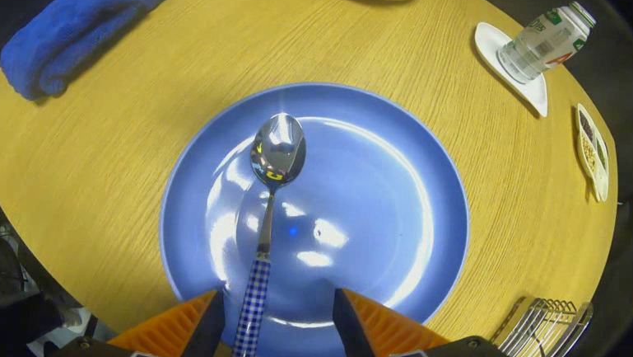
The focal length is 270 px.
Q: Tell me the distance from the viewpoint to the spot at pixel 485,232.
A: approx. 20.3 centimeters
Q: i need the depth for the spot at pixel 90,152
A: approx. 16.2 centimeters
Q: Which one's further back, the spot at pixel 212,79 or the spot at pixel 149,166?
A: the spot at pixel 212,79
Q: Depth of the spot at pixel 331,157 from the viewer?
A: approx. 18.5 centimeters
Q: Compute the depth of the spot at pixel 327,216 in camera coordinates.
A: approx. 17.6 centimeters
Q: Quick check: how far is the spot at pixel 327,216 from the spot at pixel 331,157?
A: approx. 4.6 centimeters
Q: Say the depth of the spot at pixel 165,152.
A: approx. 17.4 centimeters
